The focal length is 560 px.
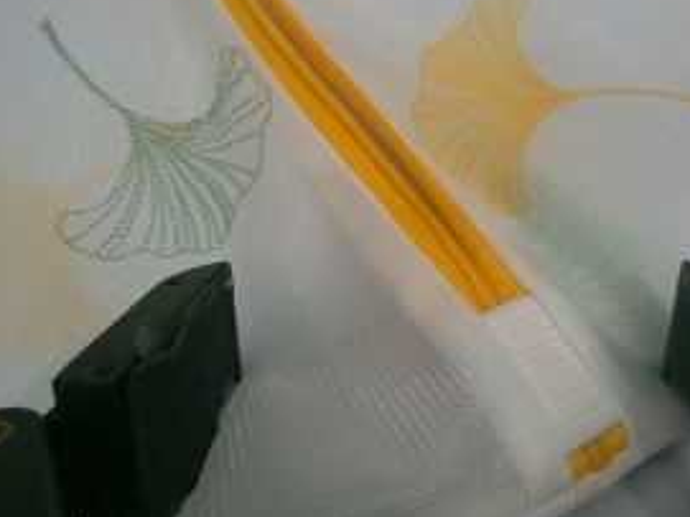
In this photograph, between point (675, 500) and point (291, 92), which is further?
point (291, 92)

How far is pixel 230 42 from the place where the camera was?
0.382 ft

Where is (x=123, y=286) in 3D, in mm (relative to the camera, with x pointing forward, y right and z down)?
(98, -37, 5)

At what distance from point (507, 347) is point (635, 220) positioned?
3.6cm

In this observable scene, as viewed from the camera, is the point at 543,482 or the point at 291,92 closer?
the point at 543,482

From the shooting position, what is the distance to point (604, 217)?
9.3 centimetres

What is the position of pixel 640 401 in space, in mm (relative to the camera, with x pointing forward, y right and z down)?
(79, 45, 22)

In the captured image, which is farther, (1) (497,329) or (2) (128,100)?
(2) (128,100)

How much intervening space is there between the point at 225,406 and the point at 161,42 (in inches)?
3.14

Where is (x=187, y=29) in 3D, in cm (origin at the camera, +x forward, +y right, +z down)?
(12.2, -3.3, -4.9)

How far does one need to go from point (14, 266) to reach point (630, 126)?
0.114 meters

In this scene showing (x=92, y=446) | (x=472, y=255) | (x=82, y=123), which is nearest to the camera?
(x=92, y=446)

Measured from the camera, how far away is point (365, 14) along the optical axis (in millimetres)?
120

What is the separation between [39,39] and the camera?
0.415ft

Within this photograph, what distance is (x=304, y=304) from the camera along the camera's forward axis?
9.2cm

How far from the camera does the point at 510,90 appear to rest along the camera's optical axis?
0.345 ft

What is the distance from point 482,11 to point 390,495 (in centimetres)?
9.9

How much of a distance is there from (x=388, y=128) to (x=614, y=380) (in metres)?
0.058

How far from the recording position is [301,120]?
0.104 metres

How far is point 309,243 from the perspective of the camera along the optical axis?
9.6cm

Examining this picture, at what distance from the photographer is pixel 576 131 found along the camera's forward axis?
0.100 metres

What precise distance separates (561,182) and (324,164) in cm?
4.3

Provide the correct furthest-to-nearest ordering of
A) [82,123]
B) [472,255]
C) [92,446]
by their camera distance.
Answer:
[82,123]
[472,255]
[92,446]
